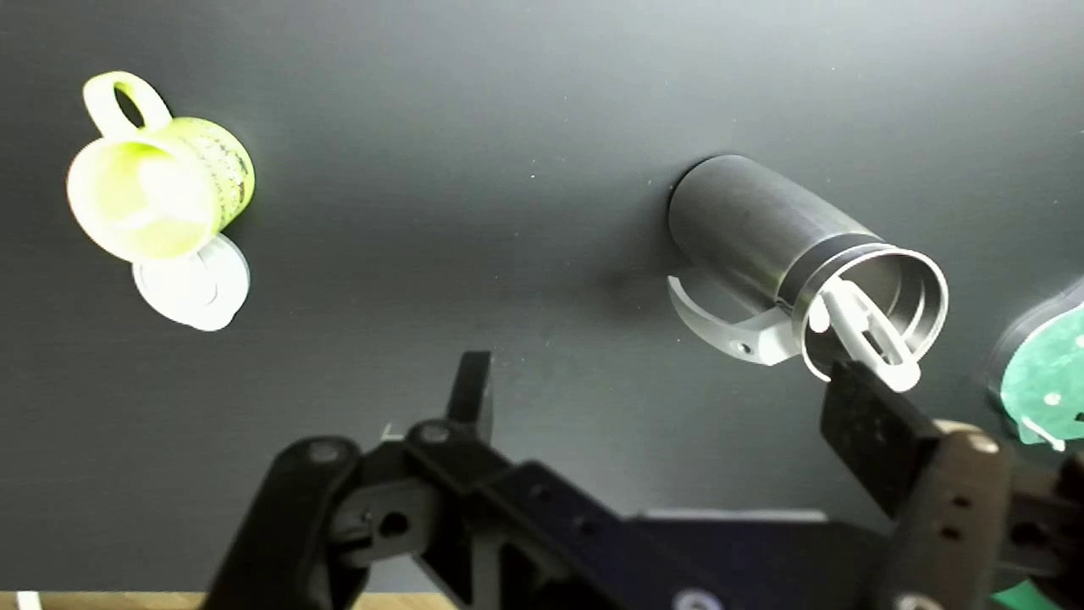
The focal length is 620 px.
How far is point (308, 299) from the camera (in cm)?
54.2
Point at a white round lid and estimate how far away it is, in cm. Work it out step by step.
Position in the image: (193, 289)
Opposite edges: (151, 305), (248, 271)
Span in pixels = sqrt((248 - 151)**2 + (305 - 271)**2) = 103 px
Actual span ~ 8.3 cm
Distance = focal length * actual span / span in pixels = 620 * 8.3 / 103 = 50.0 cm
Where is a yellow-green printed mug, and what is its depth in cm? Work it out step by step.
Position in the image: (159, 179)
Opposite edges: (104, 248), (182, 118)
Span in pixels = sqrt((182 - 104)**2 + (248 - 118)**2) = 152 px
Actual span ~ 10.7 cm
Distance = focal length * actual span / span in pixels = 620 * 10.7 / 152 = 43.6 cm
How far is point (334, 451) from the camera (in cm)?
10.7
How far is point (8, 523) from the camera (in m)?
0.60
